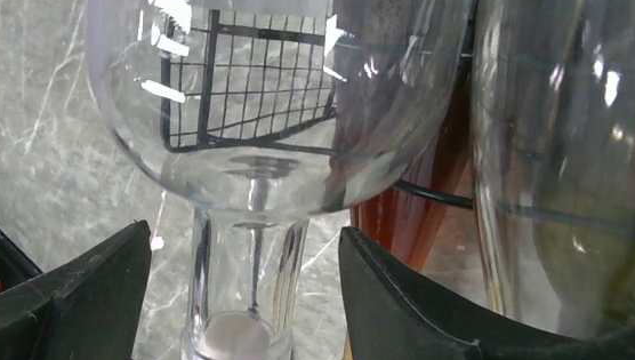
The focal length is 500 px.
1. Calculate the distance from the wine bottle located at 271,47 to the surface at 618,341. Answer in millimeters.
85 millimeters.
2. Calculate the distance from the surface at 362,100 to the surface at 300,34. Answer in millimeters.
21 millimeters.
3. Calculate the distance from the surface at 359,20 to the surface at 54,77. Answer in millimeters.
412 millimeters.
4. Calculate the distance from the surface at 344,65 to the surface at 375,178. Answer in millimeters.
31 millimeters.
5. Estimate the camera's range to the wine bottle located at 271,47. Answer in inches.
4.2 inches.
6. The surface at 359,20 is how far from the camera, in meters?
0.110 meters.
